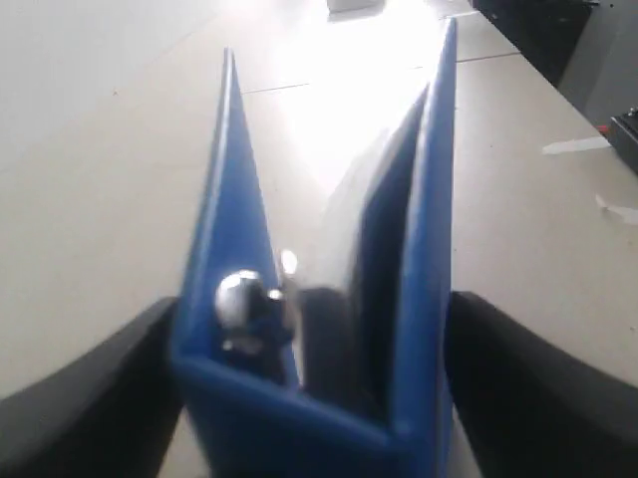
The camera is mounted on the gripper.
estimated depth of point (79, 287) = 14.5 inches
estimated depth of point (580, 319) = 10.1 inches
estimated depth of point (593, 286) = 10.8 inches
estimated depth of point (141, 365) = 3.7 inches
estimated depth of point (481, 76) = 21.4 inches
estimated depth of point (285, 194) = 16.3 inches
